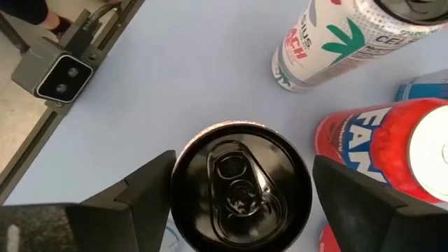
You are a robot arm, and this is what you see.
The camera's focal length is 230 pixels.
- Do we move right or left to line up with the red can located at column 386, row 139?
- Right
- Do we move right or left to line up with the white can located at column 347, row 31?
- Right
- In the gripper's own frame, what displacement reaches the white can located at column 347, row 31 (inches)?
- Right 1.9 inches, then up 2.4 inches, then forward 0.9 inches
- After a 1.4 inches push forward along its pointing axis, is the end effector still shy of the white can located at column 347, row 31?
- Nope
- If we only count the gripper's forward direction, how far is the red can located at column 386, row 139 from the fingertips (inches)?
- 1.1 inches
